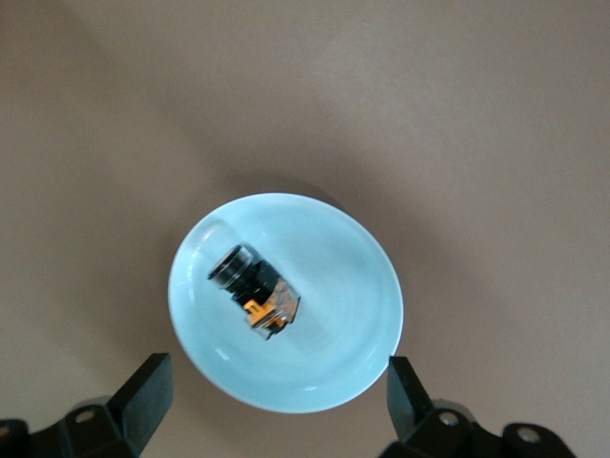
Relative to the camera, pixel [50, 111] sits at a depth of 29.1 cm.
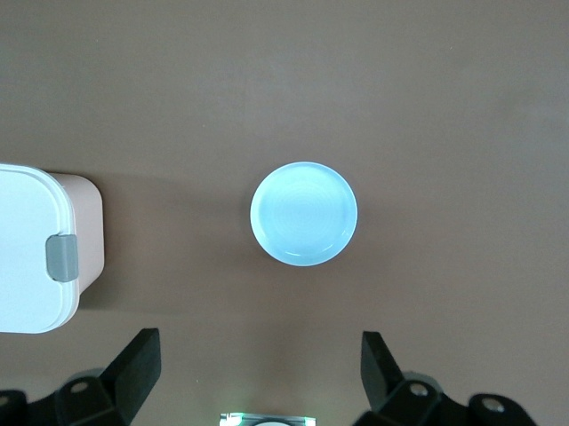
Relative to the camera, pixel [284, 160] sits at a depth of 58.9 cm.
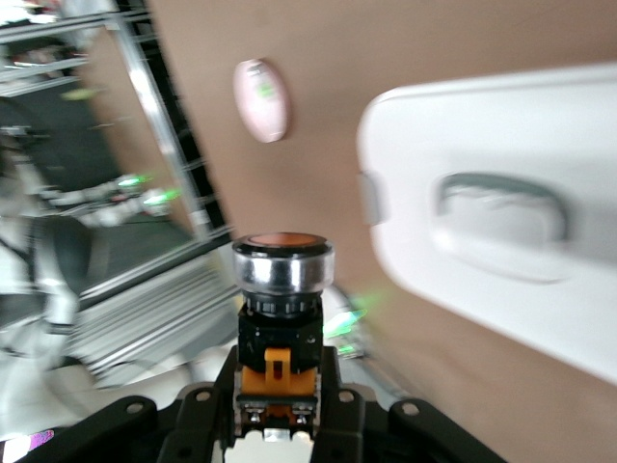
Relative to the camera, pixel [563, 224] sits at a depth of 27.6 cm.
